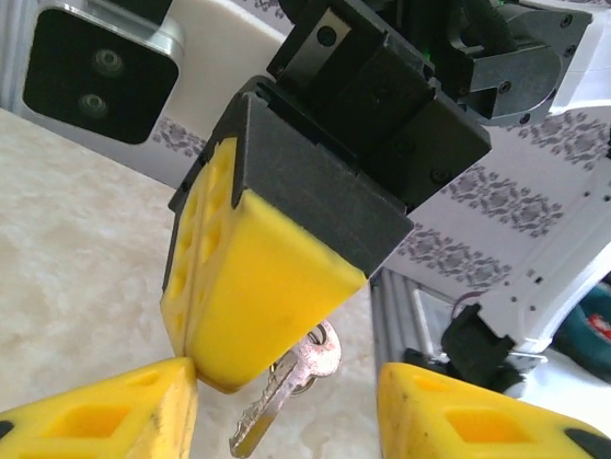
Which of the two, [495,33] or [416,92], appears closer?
[416,92]

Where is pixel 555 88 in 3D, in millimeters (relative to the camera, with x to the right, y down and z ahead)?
(124, -70, 217)

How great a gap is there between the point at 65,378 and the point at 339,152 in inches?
13.27

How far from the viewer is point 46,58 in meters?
0.124

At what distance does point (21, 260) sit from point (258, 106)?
435mm

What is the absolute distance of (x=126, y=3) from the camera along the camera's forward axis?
123mm

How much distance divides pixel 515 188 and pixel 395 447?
0.730m

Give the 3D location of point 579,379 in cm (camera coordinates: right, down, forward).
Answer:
(46.6, 25.5, 75.2)

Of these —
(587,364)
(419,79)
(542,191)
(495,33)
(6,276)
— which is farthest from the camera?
(587,364)

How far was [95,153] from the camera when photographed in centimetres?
68.5

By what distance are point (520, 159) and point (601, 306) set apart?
18.41 inches

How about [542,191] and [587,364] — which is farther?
[587,364]

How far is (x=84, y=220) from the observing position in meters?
0.535

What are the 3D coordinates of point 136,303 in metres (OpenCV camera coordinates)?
(-0.183, 0.081, 0.457)

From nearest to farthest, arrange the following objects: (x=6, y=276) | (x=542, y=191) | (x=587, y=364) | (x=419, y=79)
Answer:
(x=419, y=79), (x=6, y=276), (x=542, y=191), (x=587, y=364)

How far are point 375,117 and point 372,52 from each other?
0.019m

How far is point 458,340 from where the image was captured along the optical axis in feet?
1.534

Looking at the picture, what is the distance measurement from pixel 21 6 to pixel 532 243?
3.039 feet

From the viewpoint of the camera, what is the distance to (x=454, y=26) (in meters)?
0.198

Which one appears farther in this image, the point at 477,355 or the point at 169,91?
the point at 477,355

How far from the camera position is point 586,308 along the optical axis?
943 mm

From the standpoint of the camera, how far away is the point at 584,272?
39.1 cm

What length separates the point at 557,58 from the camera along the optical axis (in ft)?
0.670
